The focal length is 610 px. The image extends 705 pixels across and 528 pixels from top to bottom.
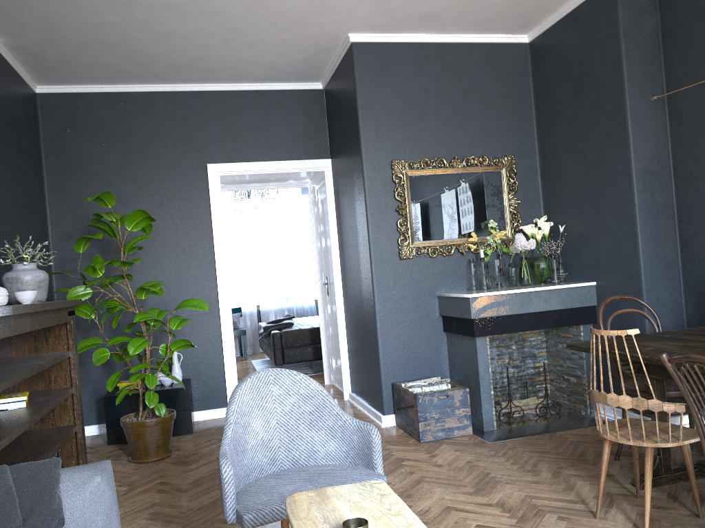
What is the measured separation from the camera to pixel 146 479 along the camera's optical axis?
3.85 m

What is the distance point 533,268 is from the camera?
468 centimetres

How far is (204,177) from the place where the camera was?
5498 millimetres

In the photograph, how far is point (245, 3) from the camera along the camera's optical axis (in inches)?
157

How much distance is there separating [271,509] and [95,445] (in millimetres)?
3319

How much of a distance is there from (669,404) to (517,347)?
2.39 m

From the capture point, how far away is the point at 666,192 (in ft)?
13.1

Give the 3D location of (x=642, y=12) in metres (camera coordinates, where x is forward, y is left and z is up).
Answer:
(3.99, -1.89, 1.71)

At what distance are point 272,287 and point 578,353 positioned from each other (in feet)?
20.9

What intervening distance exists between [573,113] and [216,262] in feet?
10.5

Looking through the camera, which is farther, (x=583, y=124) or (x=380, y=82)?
(x=380, y=82)

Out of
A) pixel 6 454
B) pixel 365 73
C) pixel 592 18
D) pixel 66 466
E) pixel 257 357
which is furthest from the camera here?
pixel 257 357

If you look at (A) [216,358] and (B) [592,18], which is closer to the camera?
(B) [592,18]

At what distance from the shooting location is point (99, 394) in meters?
5.26

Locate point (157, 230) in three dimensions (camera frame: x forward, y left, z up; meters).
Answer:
(5.39, 1.72, 0.38)

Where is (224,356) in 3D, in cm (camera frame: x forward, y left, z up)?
(547, 114, -74)

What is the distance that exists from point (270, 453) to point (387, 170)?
109 inches

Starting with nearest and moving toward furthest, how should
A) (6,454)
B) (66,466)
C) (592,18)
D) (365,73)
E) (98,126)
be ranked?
1. (6,454)
2. (66,466)
3. (592,18)
4. (365,73)
5. (98,126)

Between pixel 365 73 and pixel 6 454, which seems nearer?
pixel 6 454

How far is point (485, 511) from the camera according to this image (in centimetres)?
290

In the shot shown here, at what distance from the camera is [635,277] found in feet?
13.2

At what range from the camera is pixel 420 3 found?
4202 millimetres

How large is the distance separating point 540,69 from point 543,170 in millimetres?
797
